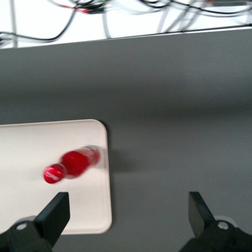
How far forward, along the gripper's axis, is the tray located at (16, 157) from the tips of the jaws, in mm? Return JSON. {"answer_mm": 325}
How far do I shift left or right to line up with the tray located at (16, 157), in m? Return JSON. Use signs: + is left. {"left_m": 0.290}
